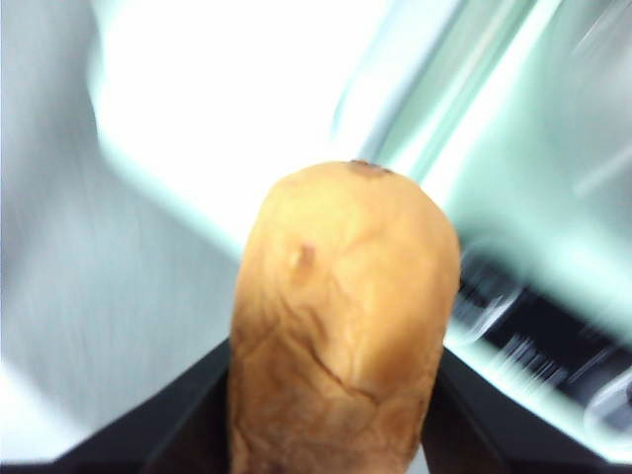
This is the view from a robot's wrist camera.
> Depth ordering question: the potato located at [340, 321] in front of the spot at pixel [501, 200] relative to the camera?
yes
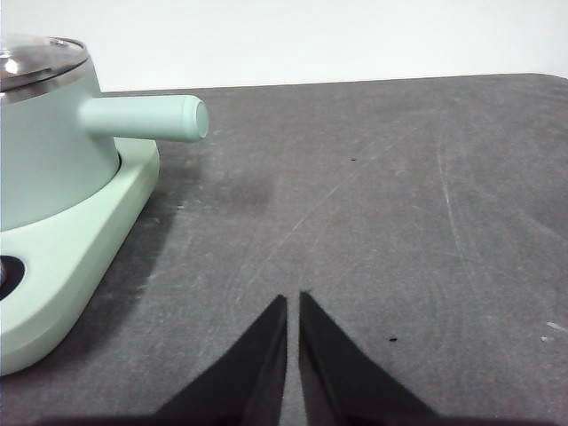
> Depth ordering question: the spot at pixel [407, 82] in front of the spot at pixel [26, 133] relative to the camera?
no
